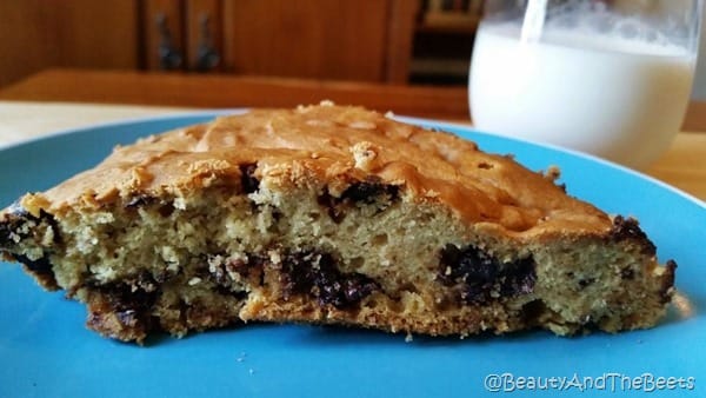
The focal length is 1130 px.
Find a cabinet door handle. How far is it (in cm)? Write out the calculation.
Pixel: (206, 46)
Edges: (204, 13), (207, 71)
Span in pixels = sqrt((207 - 204)**2 + (71 - 13)**2) = 58 px
True span ~ 9.5 cm
Distance = focal length * true span / span in pixels = 1130 * 9.5 / 58 = 185.1 cm
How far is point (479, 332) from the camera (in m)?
0.716
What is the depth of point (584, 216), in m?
0.713
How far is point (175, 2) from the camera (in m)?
1.835
